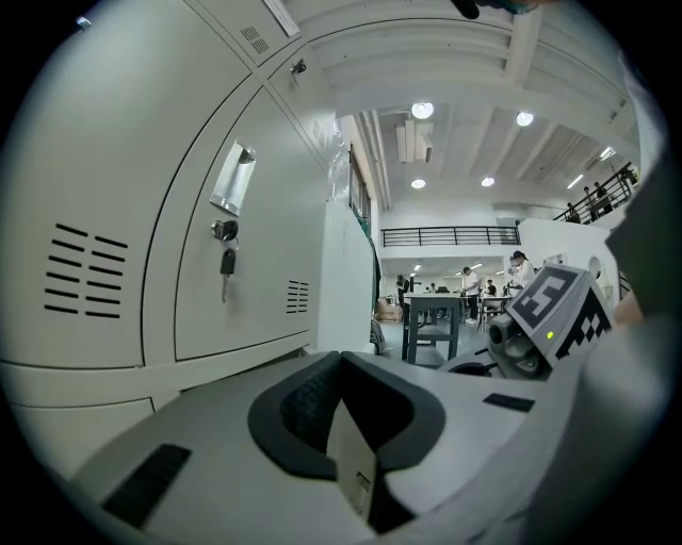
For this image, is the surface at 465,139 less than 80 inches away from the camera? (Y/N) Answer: N.
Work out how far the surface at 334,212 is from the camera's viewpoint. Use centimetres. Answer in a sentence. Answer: Looking through the camera, the surface at 334,212 is about 40.9 centimetres away.
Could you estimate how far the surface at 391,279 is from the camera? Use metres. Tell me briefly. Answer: The surface at 391,279 sits 6.753 metres from the camera.
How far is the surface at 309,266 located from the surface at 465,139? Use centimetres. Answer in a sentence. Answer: The segment joining the surface at 309,266 and the surface at 465,139 has a length of 597.0 centimetres.
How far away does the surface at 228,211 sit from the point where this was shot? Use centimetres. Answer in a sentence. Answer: In camera coordinates, the surface at 228,211 has a depth of 16.3 centimetres.
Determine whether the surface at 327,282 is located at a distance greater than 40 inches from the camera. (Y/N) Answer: N.
